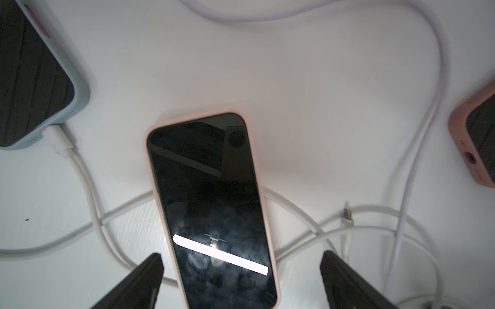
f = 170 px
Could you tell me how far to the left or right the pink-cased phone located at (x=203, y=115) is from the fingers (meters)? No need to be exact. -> left 0.03 meters
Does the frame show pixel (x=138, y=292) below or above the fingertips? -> below
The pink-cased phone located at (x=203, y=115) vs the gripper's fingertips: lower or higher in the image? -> higher
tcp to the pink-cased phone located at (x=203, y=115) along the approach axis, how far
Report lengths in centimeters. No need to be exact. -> 6 centimeters
